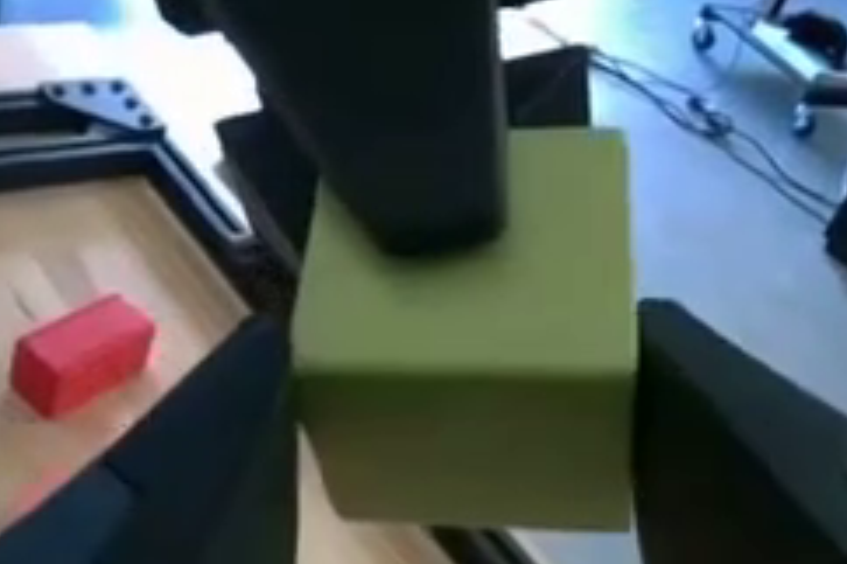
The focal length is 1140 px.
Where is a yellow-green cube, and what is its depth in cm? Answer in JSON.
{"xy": [467, 352], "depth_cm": 9.7}
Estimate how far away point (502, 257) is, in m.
0.10
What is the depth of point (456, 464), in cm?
10.4
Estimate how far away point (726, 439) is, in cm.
8.0
